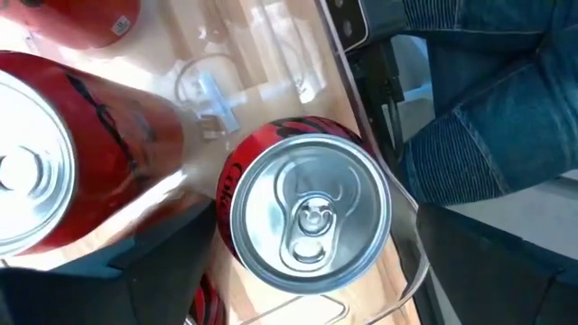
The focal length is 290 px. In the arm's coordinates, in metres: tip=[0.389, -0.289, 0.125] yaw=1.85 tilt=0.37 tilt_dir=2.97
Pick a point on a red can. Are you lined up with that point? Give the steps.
Red can: pixel (85, 23)
Where the gripper would land: (319, 216)
Error right in the picture ≈ -0.110 m
Error up in the picture ≈ 0.093 m
Picture right, in the arm's axes = (cos(yaw), sin(yaw)) = (cos(1.85), sin(1.85)) = (-0.276, 0.961)
Picture up, in the arm's axes = (-sin(yaw), cos(yaw)) = (-0.961, -0.276)
Move = error right × picture right + error up × picture up = -0.110 × (-0.276, 0.961) + 0.093 × (-0.961, -0.276) = (-0.059, -0.131) m
Target = tip + move = (0.389, -0.289) + (-0.059, -0.131) = (0.330, -0.420) m
Distance to move = √((-0.059)² + (-0.131)²) = 0.144 m
Lined up (within 0.02 m)? 0.144 ≥ 0.02, so no
